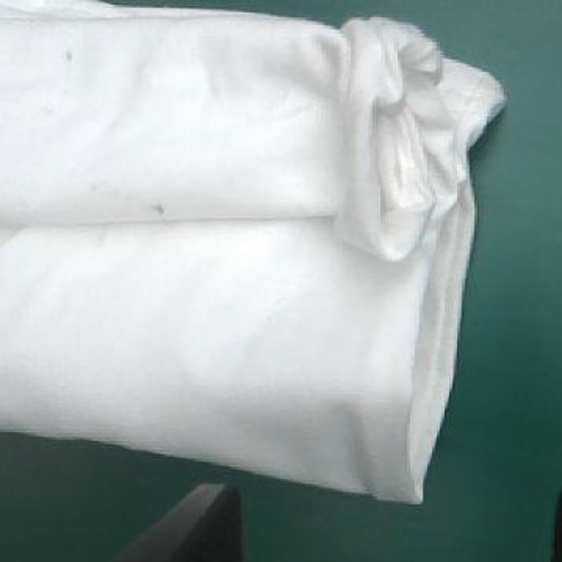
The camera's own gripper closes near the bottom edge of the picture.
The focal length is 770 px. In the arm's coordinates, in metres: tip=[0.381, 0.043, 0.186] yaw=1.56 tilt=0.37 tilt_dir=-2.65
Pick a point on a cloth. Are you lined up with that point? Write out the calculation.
Cloth: pixel (93, 149)
Going straight down, the gripper lands at: (455, 440)
Gap right in the image ≈ -0.092 m
Gap up in the image ≈ 0.076 m
Image right, in the arm's axes = (cos(yaw), sin(yaw)) = (cos(1.56), sin(1.56)) = (0.011, 1.000)
Image up, in the arm's axes = (-sin(yaw), cos(yaw)) = (-1.000, 0.011)
Move = gap right × image right + gap up × image up = -0.092 × (0.011, 1.000) + 0.076 × (-1.000, 0.011) = (-0.077, -0.091) m
New position = tip + move = (0.381, 0.043) + (-0.077, -0.091) = (0.304, -0.048) m
Length of the move = √((-0.077)² + (-0.091)²) = 0.119 m
Lined up (within 0.02 m)? 0.119 ≥ 0.02, so no
